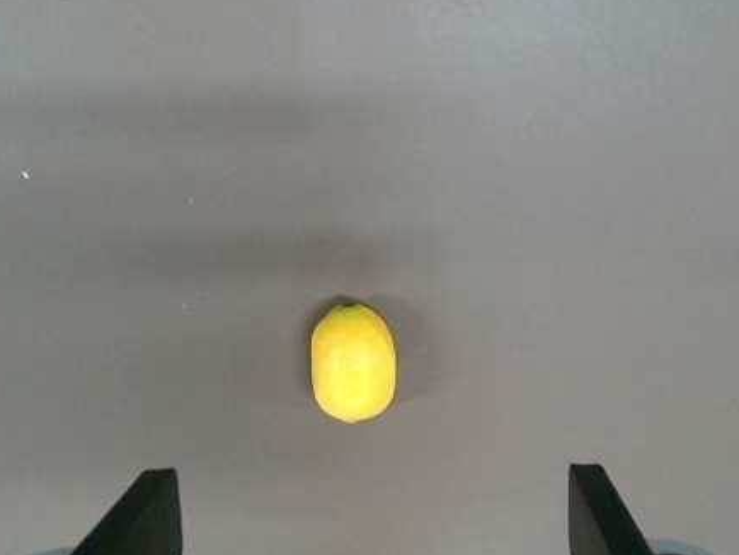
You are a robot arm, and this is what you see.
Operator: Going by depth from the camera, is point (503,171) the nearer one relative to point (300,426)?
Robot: Yes.
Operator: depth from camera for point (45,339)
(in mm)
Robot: 531 millimeters.
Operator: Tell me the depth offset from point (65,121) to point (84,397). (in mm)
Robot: 72 millimeters.
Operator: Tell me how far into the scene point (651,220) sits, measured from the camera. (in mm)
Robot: 474 millimeters.
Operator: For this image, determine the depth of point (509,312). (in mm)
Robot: 503 millimeters.
